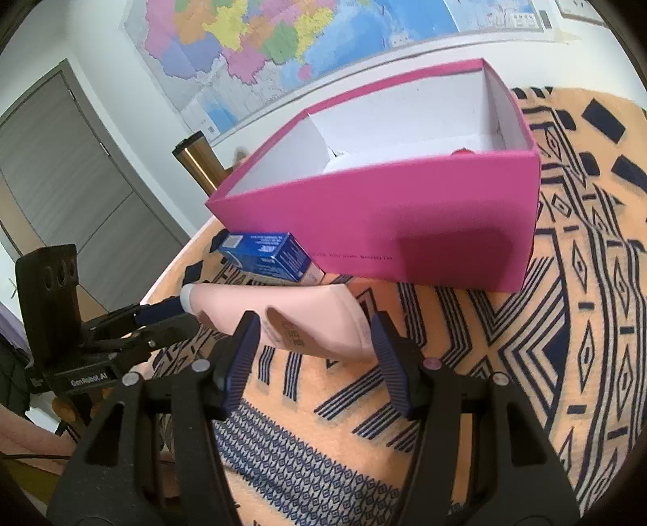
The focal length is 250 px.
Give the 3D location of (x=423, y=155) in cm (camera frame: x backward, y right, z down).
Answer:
(-28.5, 14.4, -12.9)

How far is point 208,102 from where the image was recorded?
21.08 inches

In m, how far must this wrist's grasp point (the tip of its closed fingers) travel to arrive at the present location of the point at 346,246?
0.075

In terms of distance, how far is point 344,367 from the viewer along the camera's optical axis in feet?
0.534

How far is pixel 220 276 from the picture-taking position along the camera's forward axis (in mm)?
345

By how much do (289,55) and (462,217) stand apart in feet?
1.414

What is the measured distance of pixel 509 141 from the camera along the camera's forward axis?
0.169 m

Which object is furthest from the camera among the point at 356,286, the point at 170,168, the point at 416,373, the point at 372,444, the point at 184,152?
the point at 170,168

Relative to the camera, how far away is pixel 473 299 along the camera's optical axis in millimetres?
146

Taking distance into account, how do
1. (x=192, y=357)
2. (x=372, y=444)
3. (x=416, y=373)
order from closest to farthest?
(x=416, y=373) < (x=372, y=444) < (x=192, y=357)

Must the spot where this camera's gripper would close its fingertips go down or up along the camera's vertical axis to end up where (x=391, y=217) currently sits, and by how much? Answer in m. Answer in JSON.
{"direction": "up", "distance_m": 0.058}

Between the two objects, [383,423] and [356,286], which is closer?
[383,423]

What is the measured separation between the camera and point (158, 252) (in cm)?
128.0

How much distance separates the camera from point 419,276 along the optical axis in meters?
0.172

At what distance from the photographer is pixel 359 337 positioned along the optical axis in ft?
0.396

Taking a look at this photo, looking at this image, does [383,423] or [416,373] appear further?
[383,423]

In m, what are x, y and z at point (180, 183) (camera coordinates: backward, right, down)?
(-1.045, -0.647, -0.344)

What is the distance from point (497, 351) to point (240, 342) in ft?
0.470

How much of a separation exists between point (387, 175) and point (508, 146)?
0.195 m

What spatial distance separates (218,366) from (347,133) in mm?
381

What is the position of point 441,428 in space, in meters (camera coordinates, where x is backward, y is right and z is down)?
(-0.046, 0.033, 0.045)

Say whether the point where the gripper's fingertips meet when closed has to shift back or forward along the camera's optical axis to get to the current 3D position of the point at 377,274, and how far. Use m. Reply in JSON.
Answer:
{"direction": "forward", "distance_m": 0.069}

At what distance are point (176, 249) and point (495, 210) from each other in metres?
1.583

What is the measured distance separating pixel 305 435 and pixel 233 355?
0.105 m

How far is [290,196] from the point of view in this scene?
168mm

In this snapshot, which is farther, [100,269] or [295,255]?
[100,269]

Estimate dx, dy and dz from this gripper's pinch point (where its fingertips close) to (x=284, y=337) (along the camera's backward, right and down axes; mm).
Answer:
(-7, -18, 11)
